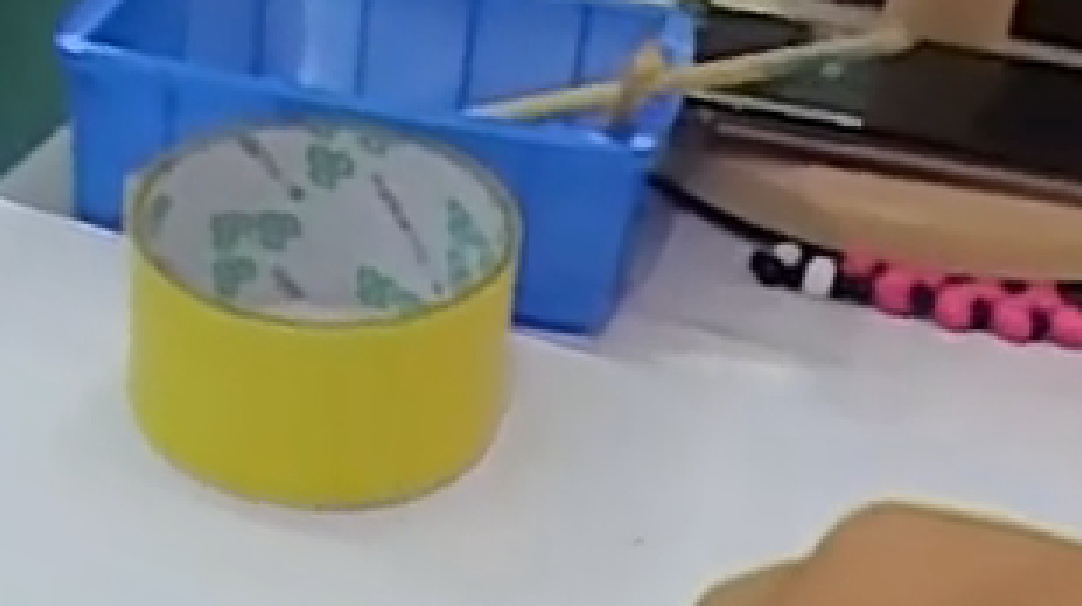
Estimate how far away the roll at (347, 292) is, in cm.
46.9
